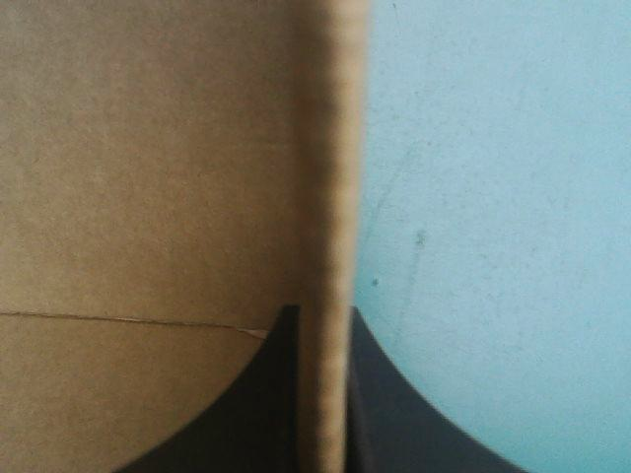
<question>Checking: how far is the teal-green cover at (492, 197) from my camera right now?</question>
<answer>around 0.299 m</answer>
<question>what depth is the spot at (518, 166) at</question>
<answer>around 0.300 m</answer>
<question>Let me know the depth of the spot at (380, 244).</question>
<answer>around 0.298 m</answer>
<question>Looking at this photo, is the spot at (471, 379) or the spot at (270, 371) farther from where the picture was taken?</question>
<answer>the spot at (471, 379)</answer>
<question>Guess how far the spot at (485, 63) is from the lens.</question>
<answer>around 0.302 m</answer>
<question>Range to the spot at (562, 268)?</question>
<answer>around 0.296 m</answer>
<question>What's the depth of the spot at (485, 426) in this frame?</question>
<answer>around 0.292 m</answer>
